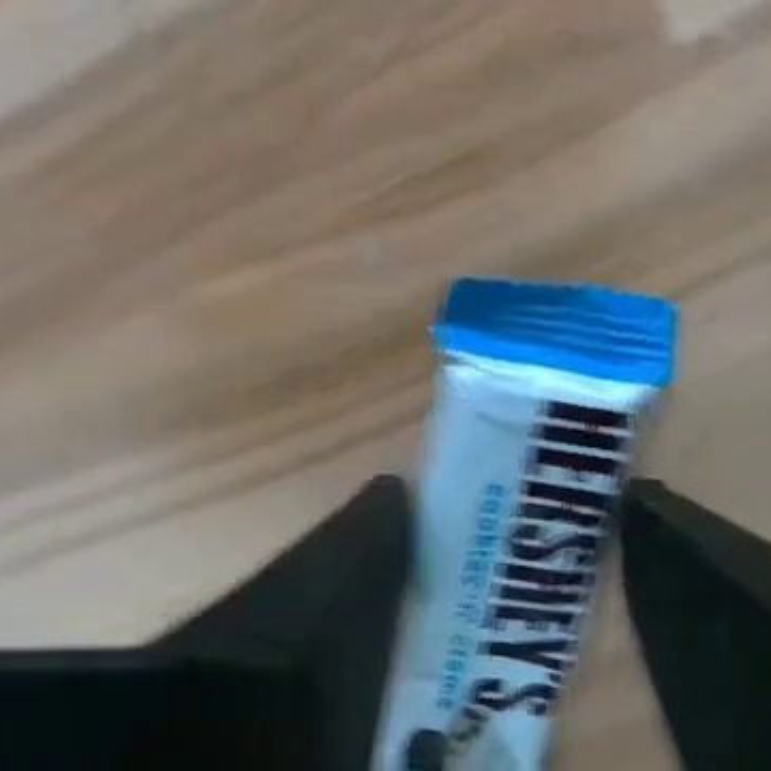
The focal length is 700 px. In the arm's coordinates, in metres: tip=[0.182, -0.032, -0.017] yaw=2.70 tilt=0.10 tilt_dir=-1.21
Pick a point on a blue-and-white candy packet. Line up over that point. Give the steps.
Blue-and-white candy packet: pixel (538, 493)
Going straight down, the gripper lands at: (522, 503)
Gap right in the picture: about 0.001 m
Gap up in the picture: about 0.009 m
Picture right, in the arm's axes = (cos(yaw), sin(yaw)) = (cos(2.70), sin(2.70)) = (-0.904, 0.427)
Picture up, in the arm's axes = (-sin(yaw), cos(yaw)) = (-0.427, -0.904)
Move = gap right * picture right + gap up * picture up = 0.001 * (-0.904, 0.427) + 0.009 * (-0.427, -0.904) = (-0.005, -0.008) m
Goal = tip + move = (0.182, -0.032) + (-0.005, -0.008) = (0.177, -0.040) m
Length of the move = sqrt((-0.005)^2 + (-0.008)^2) = 0.009 m
Already lined up (within 0.02 m)? 0.009 < 0.02, so yes
